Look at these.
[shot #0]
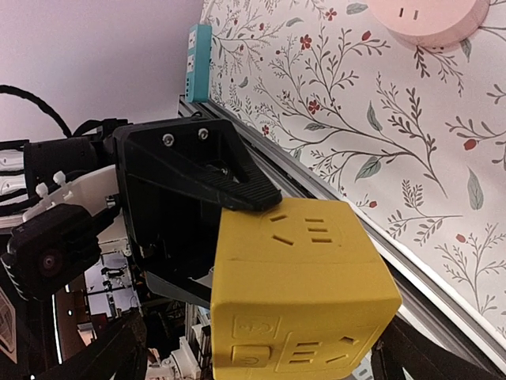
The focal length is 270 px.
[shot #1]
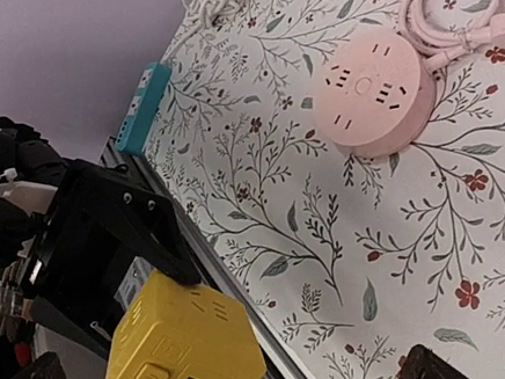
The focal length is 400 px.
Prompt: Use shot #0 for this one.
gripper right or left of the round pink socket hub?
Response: Left

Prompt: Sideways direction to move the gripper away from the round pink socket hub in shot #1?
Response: Left

